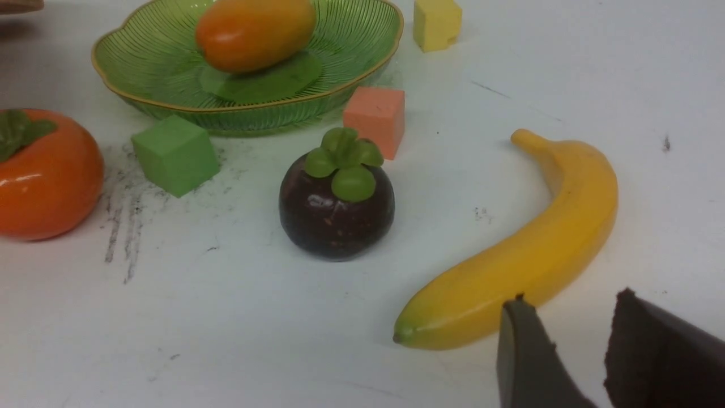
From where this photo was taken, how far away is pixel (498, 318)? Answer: 9.2 inches
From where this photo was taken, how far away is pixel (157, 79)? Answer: 17.4 inches
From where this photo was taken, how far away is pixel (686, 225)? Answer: 11.9 inches
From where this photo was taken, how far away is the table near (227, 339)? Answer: 10.1 inches
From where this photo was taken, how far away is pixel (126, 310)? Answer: 10.7 inches
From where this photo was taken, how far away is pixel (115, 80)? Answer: 15.3 inches
